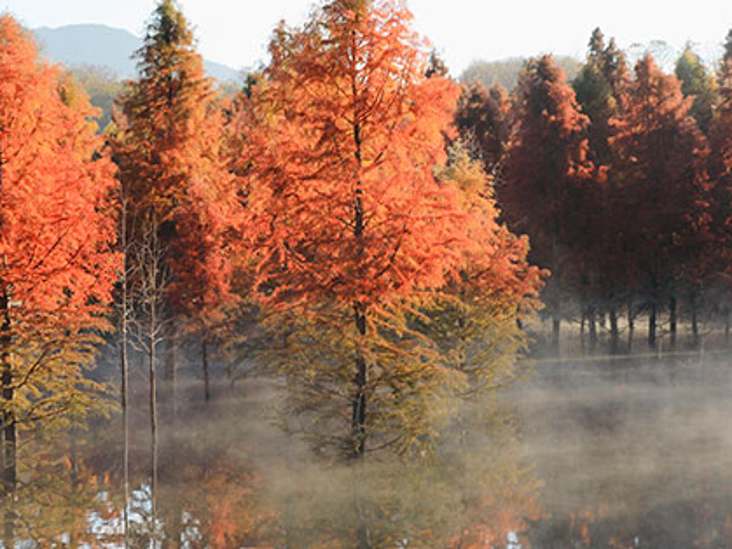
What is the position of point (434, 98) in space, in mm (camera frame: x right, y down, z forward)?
(1393, -3551, 23638)

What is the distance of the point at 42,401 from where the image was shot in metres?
24.7

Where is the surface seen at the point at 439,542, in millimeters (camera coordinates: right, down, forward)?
(1190, 4352, 18453)

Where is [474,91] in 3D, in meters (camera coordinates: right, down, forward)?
(5.68, -9.50, 60.72)

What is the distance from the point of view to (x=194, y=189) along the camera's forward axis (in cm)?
3631

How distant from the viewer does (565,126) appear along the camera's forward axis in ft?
159

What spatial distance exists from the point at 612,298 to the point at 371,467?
2491 cm

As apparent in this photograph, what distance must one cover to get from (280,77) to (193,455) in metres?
9.30

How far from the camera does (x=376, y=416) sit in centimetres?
2502

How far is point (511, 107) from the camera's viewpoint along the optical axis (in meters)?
62.9

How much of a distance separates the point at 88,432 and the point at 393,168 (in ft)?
45.9

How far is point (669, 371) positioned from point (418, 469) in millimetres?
20309

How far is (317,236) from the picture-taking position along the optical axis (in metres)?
23.7

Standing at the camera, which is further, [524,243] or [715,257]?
[715,257]

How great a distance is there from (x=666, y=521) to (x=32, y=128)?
14882 millimetres

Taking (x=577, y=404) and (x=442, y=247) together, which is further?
(x=577, y=404)

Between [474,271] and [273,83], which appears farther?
[474,271]

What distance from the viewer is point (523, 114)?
50.1 meters

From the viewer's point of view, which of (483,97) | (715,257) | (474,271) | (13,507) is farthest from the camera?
(483,97)

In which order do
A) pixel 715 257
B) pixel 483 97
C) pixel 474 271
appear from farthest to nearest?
1. pixel 483 97
2. pixel 715 257
3. pixel 474 271

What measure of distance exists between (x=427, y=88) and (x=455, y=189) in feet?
7.15

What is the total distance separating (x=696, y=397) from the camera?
3506 cm

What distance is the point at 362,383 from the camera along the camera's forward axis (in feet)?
80.9
